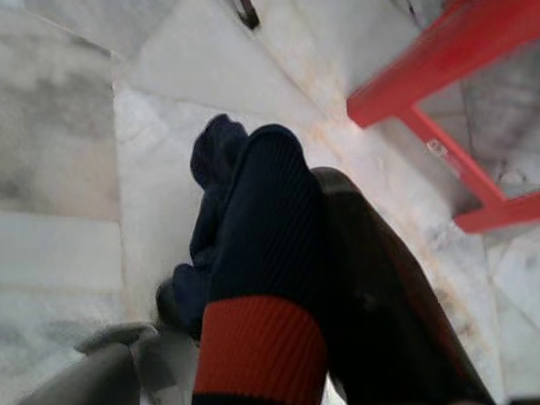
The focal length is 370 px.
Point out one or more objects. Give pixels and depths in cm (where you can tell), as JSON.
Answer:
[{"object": "pale marble floor", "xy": [52, 164], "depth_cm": 60.2}, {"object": "orange band", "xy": [260, 348]}]

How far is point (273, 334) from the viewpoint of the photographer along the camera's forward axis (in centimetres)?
7.2

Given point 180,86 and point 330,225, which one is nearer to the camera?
point 330,225

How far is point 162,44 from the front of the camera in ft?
2.103

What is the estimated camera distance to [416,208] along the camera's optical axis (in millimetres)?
689

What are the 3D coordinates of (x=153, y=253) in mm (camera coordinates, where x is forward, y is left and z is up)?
(615, 195, -85)

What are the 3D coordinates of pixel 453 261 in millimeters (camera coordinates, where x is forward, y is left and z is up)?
(696, -346, -110)

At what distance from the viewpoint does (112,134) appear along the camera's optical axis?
61.8 centimetres

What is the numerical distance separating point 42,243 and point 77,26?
0.375m

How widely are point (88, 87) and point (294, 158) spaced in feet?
2.158

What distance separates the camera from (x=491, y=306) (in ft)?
2.300

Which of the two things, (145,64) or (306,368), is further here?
(145,64)

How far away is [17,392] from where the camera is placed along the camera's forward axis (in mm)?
579

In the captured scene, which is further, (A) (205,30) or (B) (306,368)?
(A) (205,30)

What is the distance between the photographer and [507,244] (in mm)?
710

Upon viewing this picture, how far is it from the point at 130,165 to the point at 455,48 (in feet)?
1.666

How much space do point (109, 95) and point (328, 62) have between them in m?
0.399

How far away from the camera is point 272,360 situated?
0.069 m
